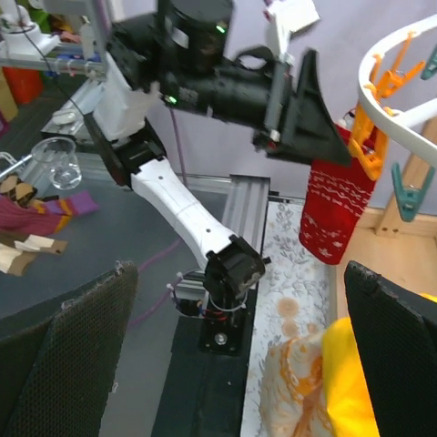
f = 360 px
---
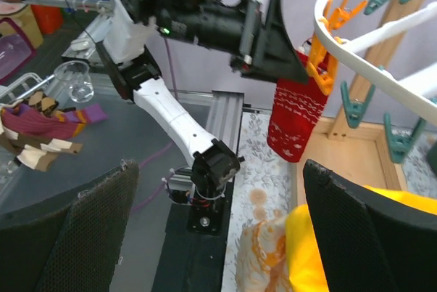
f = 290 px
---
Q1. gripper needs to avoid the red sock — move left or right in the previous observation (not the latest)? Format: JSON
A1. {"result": "left"}

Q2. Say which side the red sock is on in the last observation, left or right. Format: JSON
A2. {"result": "right"}

